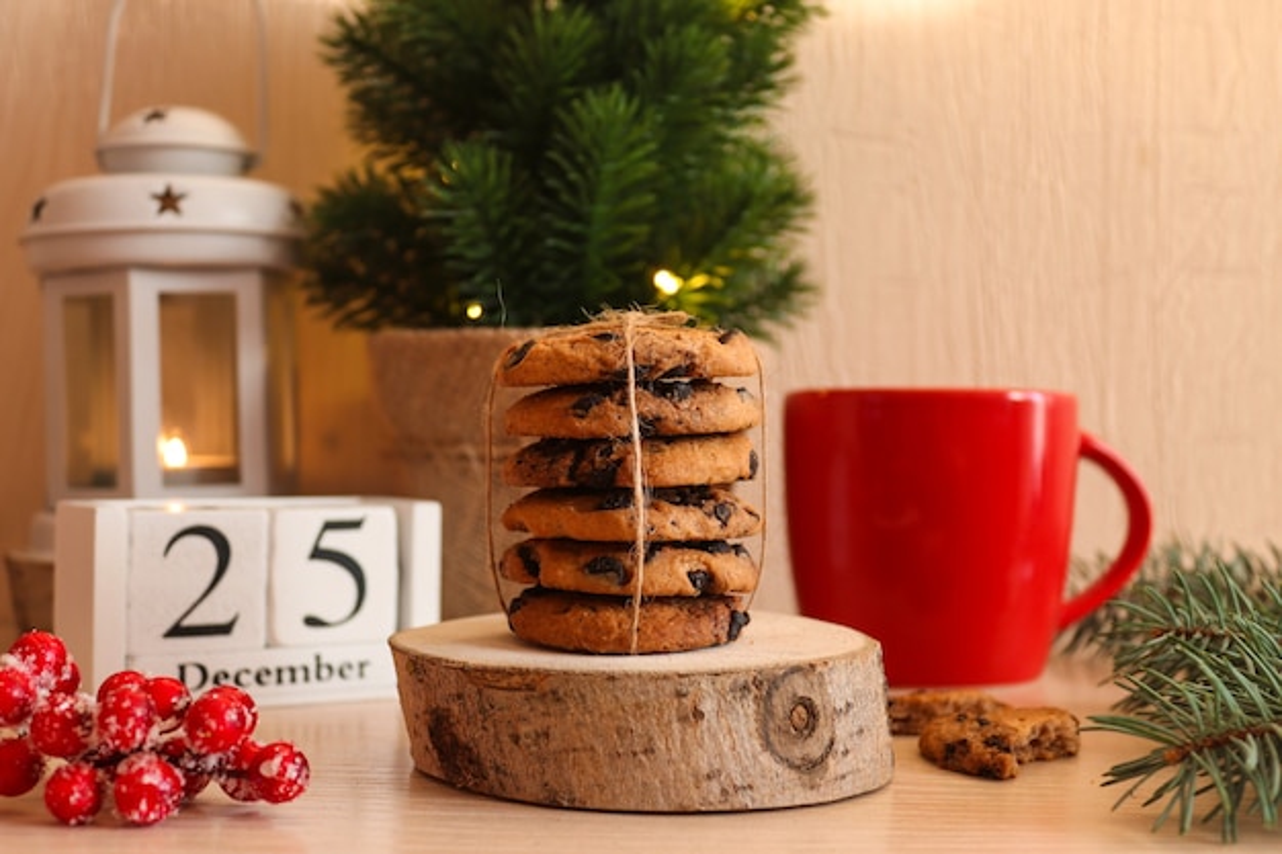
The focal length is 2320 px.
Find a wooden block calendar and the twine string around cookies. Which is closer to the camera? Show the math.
Wooden block calendar: at (246, 590), depth ≈ 73.1 cm
Twine string around cookies: at (637, 457), depth ≈ 61.5 cm
Comparison: 61.5 < 73.1
Closer: twine string around cookies
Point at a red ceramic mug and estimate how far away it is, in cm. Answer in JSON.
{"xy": [945, 525], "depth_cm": 76.9}
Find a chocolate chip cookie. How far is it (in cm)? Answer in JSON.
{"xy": [623, 519], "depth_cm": 61.6}
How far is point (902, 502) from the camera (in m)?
0.771
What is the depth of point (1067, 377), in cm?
95.7
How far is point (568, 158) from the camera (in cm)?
81.8
